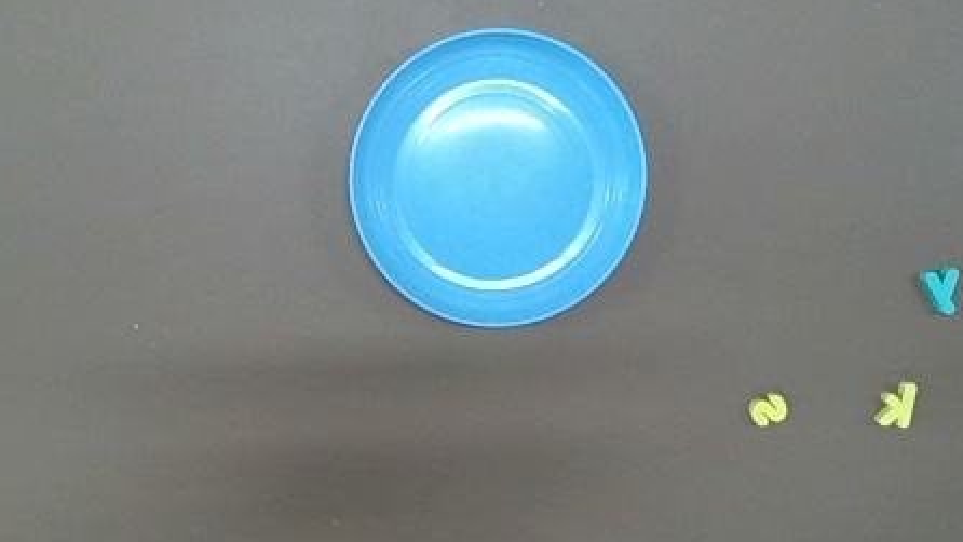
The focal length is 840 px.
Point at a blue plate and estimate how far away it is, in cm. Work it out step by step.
Location: (499, 156)
Edges: (393, 282), (604, 71)
Size in the image = √((604 - 393)² + (282 - 71)²) = 298 px
Actual size ≈ 19.6 cm
Depth = focal length × actual size / size in the image = 840 × 19.6 / 298 = 55.2 cm
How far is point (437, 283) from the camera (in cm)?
57.5
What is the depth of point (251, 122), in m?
0.57
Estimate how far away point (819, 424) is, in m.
0.60
